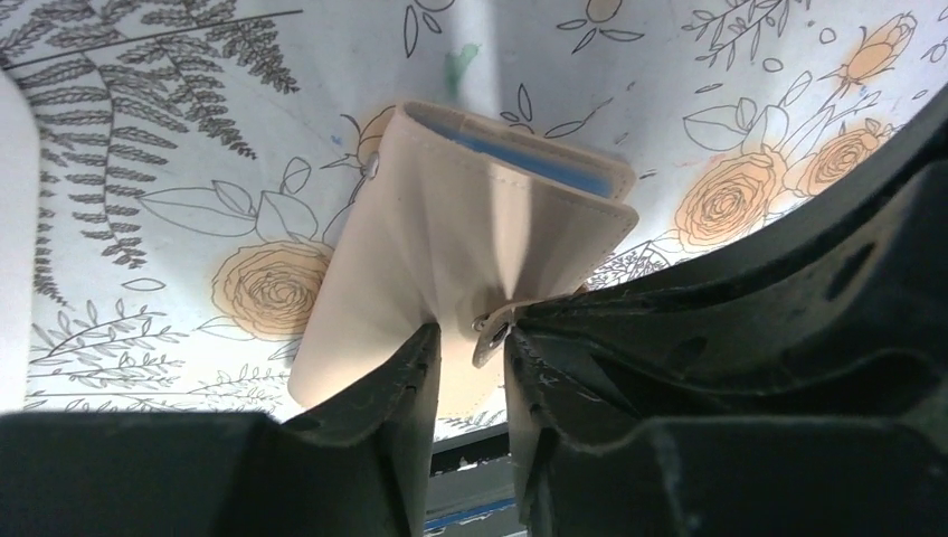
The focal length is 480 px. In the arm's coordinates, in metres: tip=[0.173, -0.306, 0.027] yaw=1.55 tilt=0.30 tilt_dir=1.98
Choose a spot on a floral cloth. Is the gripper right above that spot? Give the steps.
Floral cloth: at (168, 224)
Spot straight below the gripper: (467, 330)
Error right in the image ≈ -0.071 m
Error up in the image ≈ 0.045 m
Image right, in the arm's axes = (cos(yaw), sin(yaw)) = (cos(1.55), sin(1.55)) = (0.021, 1.000)
Image up, in the arm's axes = (-sin(yaw), cos(yaw)) = (-1.000, 0.021)
Move = error right × image right + error up × image up = -0.071 × (0.021, 1.000) + 0.045 × (-1.000, 0.021) = (-0.046, -0.070) m
New position = tip + move = (0.173, -0.306) + (-0.046, -0.070) = (0.127, -0.376) m
Length of the move = √((-0.046)² + (-0.070)²) = 0.084 m
Lined up (within 0.02 m)? 0.084 ≥ 0.02, so no
